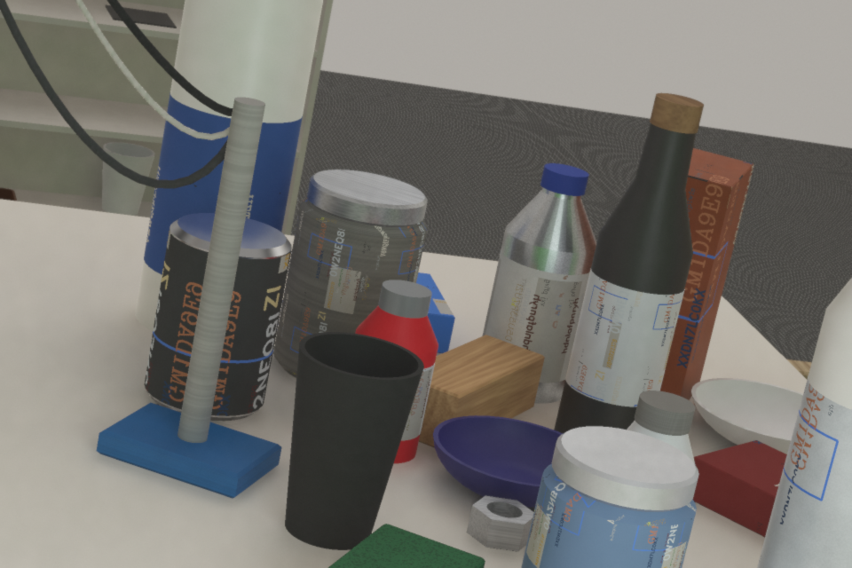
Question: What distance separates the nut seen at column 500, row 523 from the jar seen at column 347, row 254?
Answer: 0.24 m

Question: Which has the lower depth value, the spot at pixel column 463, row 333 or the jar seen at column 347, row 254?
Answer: The jar seen at column 347, row 254

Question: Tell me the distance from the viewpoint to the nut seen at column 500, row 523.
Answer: 1.11 m

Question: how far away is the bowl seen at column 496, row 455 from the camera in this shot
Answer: 1.23 m

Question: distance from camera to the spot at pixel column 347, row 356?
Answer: 1.10 m

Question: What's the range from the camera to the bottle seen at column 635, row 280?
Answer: 1.24 m

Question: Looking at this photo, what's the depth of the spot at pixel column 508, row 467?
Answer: 1.23 m

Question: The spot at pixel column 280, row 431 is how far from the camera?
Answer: 1.22 m

